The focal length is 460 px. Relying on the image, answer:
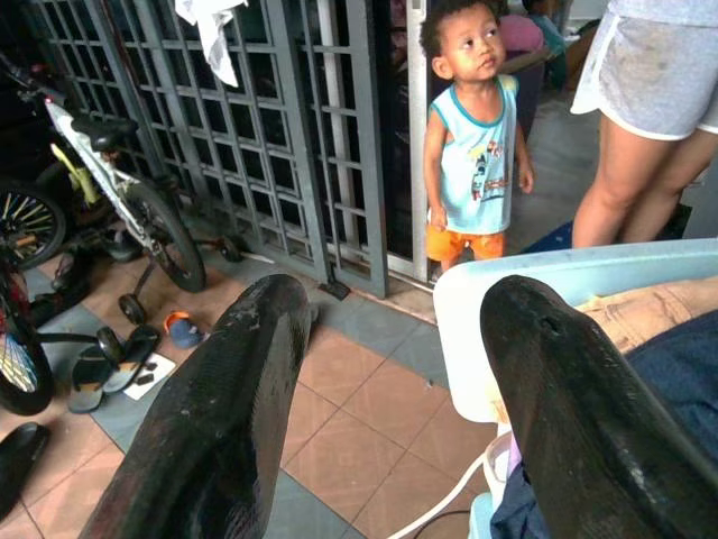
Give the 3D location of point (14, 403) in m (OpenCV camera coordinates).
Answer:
(-0.817, 0.316, 1.062)

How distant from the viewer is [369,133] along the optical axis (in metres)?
1.046

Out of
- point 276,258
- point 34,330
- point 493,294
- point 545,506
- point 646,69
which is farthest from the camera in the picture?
point 276,258

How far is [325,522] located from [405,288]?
705mm

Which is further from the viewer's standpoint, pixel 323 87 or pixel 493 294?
pixel 323 87

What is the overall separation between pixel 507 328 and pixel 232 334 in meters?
0.052

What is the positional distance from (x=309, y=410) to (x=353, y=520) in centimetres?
28.3

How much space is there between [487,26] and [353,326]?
31.90 inches

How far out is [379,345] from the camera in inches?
48.92

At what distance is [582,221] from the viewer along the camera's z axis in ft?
3.669

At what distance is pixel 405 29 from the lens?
1.040m

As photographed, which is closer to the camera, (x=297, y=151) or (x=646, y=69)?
(x=646, y=69)

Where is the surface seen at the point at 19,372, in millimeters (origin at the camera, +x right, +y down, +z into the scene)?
(-858, 259, 1132)

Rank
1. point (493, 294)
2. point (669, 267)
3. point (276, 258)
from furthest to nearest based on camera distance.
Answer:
point (276, 258) > point (669, 267) > point (493, 294)

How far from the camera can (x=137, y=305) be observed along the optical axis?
1365 mm

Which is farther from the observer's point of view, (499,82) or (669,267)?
(499,82)

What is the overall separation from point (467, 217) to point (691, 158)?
1.668ft

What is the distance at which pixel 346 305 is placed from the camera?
4.520 ft

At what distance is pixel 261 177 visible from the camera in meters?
1.421

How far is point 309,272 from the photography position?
1.488m

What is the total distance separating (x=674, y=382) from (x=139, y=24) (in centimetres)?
162.3

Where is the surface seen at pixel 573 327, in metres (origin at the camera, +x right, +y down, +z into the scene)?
(0.034, 0.009, 0.073)

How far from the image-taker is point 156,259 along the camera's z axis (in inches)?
55.62
